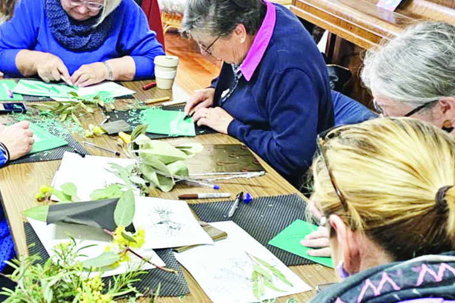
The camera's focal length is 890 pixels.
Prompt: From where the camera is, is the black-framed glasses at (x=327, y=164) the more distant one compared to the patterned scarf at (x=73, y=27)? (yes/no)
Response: No

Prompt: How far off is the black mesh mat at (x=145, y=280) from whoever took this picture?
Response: 1.77 m

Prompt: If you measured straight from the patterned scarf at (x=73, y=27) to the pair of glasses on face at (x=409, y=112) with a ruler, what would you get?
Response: 1.23 m

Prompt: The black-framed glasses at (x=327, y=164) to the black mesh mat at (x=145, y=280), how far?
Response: 0.48 m

